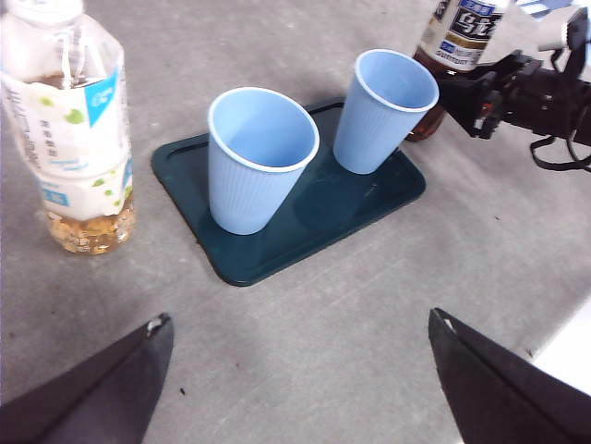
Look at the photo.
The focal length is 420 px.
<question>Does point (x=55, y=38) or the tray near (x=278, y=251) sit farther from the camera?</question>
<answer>The tray near (x=278, y=251).</answer>
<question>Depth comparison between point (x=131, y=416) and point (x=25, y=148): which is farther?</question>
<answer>Point (x=25, y=148).</answer>
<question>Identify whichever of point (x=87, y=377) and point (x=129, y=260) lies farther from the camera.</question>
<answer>Point (x=129, y=260).</answer>
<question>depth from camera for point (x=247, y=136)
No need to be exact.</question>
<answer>About 36cm.</answer>
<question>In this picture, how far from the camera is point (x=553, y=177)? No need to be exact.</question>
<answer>About 58cm.</answer>
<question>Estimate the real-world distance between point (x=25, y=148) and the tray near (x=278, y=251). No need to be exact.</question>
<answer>About 21cm.</answer>
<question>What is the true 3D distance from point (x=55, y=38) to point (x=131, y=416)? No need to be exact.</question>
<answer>About 19cm.</answer>
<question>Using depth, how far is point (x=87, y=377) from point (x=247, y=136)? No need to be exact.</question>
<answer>About 29cm.</answer>
